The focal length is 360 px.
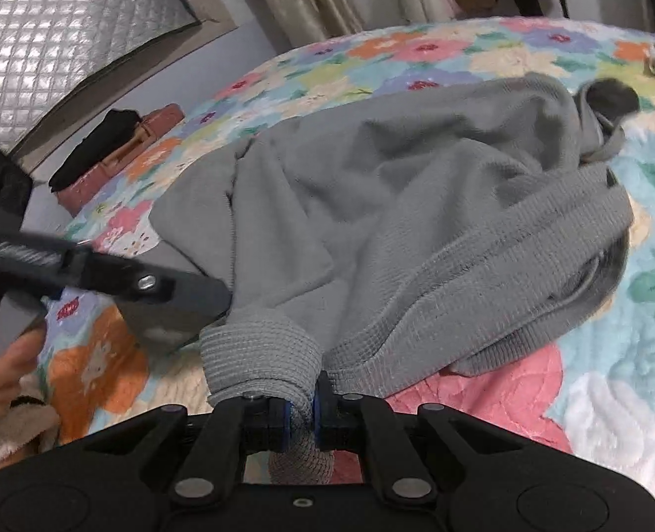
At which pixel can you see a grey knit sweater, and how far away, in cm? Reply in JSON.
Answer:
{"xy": [408, 213], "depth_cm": 23.4}

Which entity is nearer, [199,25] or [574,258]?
[574,258]

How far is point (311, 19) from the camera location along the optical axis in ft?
4.03

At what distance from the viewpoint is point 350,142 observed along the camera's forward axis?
29.9 cm

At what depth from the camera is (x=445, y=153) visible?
234 mm

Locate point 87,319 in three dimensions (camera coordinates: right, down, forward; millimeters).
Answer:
(-301, 62, 390)

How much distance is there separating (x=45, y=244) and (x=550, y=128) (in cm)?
33.2

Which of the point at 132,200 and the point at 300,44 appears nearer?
the point at 132,200

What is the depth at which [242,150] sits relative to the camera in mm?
396

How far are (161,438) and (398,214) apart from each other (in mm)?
204

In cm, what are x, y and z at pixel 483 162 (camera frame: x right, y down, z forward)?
(9.6, -6.5, 20.7)

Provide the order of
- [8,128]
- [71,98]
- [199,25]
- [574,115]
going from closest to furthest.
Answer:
[574,115]
[8,128]
[71,98]
[199,25]

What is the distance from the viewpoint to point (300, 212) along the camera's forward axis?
0.30 metres

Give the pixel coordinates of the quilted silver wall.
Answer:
(37, 29)

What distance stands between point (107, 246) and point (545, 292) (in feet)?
1.91

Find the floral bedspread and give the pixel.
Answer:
(630,400)

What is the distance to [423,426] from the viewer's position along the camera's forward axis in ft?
0.27

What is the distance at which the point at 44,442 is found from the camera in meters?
0.24

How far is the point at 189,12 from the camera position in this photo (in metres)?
1.15

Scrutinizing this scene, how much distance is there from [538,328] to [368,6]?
1.70m
